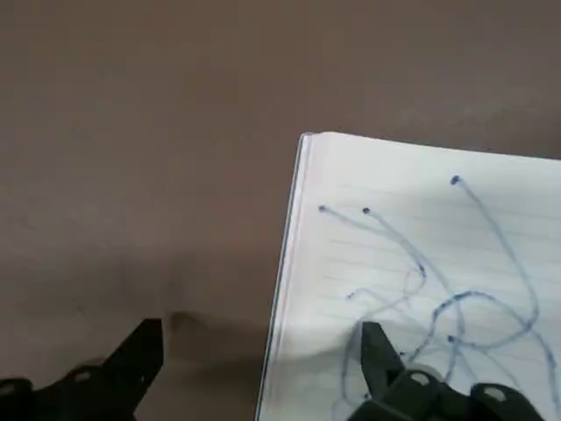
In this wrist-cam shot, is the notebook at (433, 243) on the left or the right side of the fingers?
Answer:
right
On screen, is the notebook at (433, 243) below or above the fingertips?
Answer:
above
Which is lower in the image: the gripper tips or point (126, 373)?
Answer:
point (126, 373)
